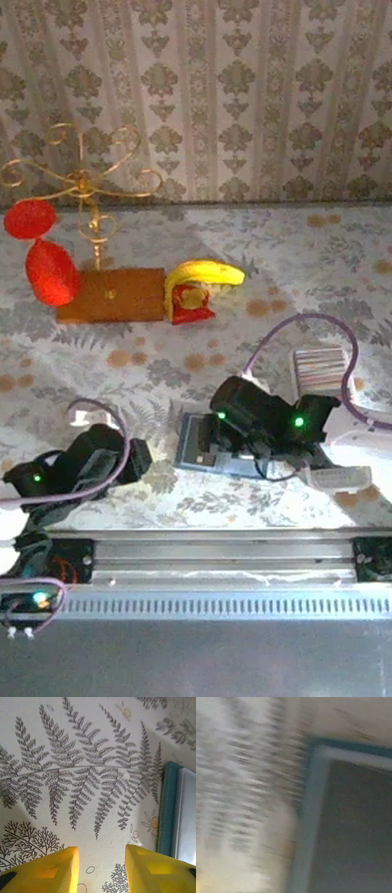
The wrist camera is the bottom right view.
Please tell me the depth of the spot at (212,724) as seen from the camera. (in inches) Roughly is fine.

About 9 inches.

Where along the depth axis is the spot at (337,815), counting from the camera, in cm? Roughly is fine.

It's 16 centimetres away.

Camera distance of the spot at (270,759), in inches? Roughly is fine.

The spot at (270,759) sits about 8 inches away.

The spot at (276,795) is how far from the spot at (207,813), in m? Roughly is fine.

I get 0.05 metres.

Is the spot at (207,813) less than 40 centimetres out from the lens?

yes

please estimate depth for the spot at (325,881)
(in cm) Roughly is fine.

Estimated at 16 centimetres.

